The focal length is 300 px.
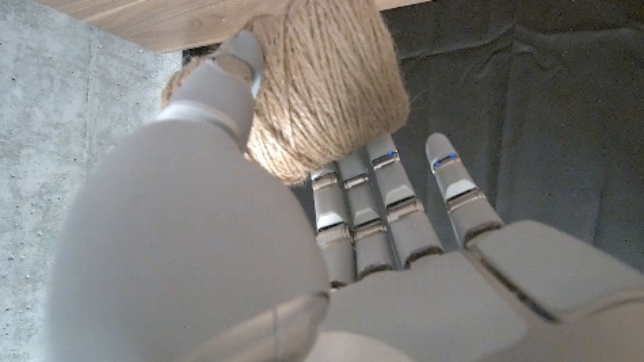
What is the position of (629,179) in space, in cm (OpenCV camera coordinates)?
(34.3, -0.1, 32.2)

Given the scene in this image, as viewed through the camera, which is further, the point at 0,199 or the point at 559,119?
the point at 0,199

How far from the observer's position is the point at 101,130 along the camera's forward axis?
775mm

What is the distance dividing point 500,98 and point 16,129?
90.1 centimetres

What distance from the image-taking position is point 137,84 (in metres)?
0.84

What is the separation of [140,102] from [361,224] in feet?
2.96

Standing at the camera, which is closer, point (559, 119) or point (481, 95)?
point (559, 119)

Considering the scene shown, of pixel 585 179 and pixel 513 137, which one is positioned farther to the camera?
pixel 513 137

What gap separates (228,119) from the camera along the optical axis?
0.08 metres

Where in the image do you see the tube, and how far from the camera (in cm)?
[313,79], 11.7 cm

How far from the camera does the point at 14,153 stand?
65.1cm

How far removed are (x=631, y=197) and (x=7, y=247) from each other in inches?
40.96

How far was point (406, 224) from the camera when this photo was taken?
11.1cm

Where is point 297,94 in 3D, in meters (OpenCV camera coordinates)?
(-0.009, -0.030, 0.118)

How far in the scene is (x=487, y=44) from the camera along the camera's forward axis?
1.380 ft

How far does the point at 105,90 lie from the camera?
78.4cm

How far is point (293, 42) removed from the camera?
0.12m

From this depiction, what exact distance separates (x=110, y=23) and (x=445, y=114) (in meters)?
0.77
